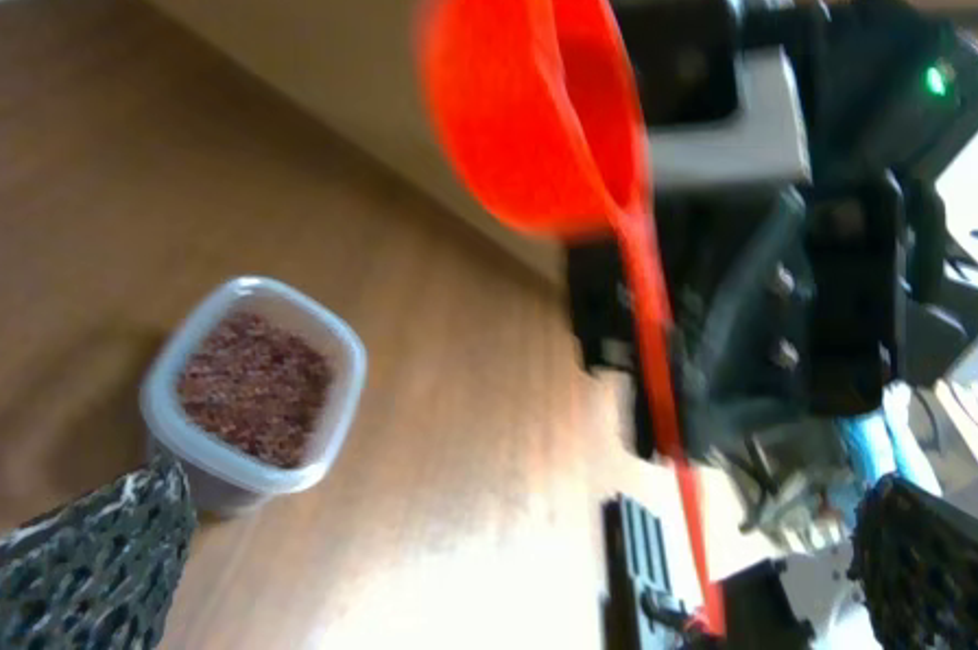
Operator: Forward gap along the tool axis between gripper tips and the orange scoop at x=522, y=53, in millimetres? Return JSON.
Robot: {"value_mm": 56}
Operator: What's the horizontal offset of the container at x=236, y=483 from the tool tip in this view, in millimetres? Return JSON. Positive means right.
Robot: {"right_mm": -169}
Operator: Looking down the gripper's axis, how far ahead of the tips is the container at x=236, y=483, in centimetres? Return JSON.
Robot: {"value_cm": 23.1}
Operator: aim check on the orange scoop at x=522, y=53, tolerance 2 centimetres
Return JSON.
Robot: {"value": false}
